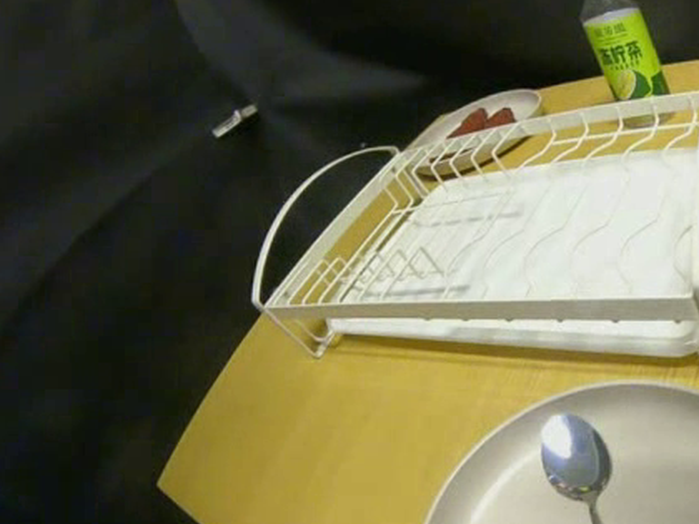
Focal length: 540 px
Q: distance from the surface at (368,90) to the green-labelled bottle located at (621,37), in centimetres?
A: ~65 centimetres
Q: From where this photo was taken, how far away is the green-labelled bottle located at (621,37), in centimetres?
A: ~45 centimetres
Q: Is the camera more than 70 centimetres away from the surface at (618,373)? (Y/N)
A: N
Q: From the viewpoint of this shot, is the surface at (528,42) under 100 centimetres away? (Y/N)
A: Y
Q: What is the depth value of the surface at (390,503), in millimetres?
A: ~322 millimetres
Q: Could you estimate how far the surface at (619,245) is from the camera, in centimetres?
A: ~36 centimetres
